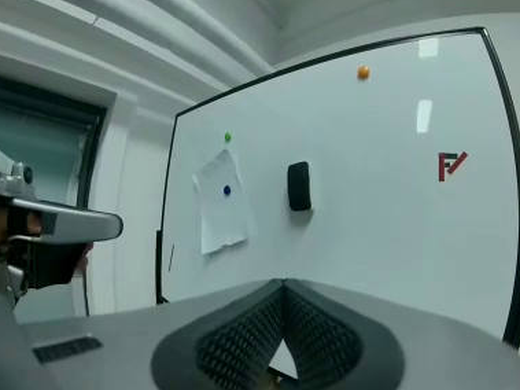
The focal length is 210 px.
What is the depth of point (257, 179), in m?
0.596
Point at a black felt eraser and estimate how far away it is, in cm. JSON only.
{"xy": [299, 172], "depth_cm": 47.7}
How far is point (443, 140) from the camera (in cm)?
34.9
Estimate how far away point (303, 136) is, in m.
0.533
